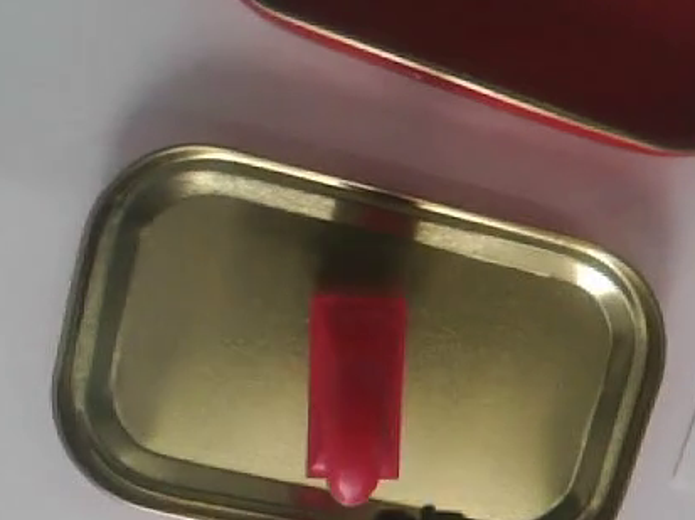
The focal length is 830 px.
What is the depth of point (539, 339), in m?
0.202
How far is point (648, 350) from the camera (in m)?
0.199
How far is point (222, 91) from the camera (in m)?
0.190
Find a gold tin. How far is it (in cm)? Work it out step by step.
Location: (534, 350)
Edge pixels: (70, 298), (637, 445)
Size in the image = sqrt((637 - 70)^2 + (445 - 298)^2) = 586 px
Actual size ≈ 13.7 cm
Depth = focal length * actual size / size in the image = 830 * 13.7 / 586 = 19.4 cm
